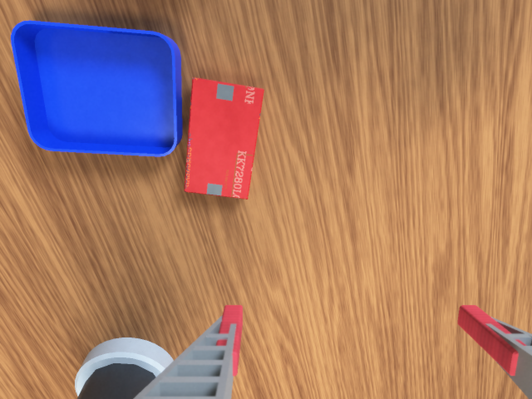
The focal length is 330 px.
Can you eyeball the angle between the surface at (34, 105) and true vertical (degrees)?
0

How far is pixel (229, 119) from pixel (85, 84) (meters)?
0.10

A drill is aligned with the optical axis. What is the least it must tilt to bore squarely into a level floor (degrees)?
22

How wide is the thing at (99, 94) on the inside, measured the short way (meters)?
0.07

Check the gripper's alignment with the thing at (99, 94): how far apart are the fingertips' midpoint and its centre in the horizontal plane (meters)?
0.15

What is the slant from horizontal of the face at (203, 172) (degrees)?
0

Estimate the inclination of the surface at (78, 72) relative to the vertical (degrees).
90

